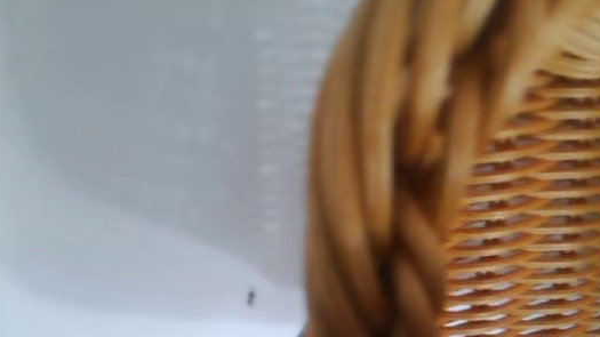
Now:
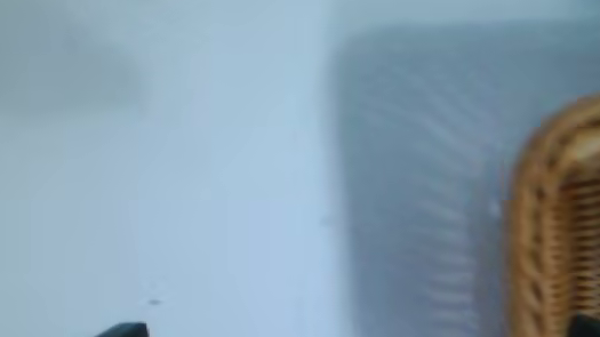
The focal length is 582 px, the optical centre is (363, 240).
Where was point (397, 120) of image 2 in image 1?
out of view
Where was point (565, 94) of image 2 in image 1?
out of view
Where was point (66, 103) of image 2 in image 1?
out of view
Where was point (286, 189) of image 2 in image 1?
out of view
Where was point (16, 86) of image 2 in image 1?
out of view
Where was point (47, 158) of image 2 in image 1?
out of view
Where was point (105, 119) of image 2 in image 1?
out of view
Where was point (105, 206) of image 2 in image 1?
out of view
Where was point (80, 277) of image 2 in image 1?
out of view
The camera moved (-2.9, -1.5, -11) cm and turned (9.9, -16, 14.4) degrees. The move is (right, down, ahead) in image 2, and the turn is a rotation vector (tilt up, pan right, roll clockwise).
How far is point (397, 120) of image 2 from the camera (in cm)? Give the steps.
Match in image 1: out of view, so can't triangulate
Depth by eye ≈ 28.8 cm
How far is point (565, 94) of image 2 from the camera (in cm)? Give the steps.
Match in image 1: out of view, so can't triangulate
Depth by eye ≈ 29.0 cm
